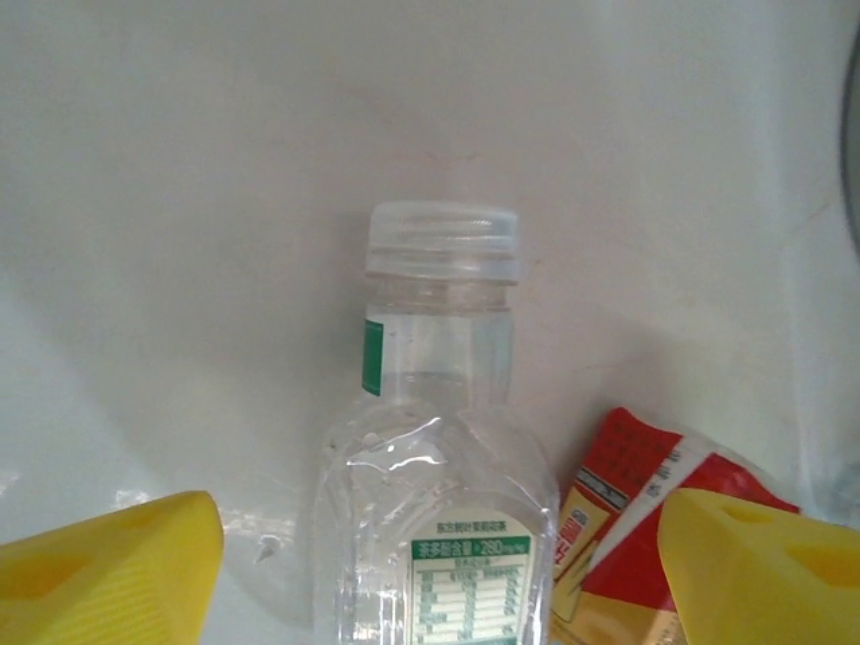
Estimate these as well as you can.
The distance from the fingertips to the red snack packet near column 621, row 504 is 90 millimeters.
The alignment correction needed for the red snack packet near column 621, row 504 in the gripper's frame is 56 millimeters to the right and 48 millimeters down.
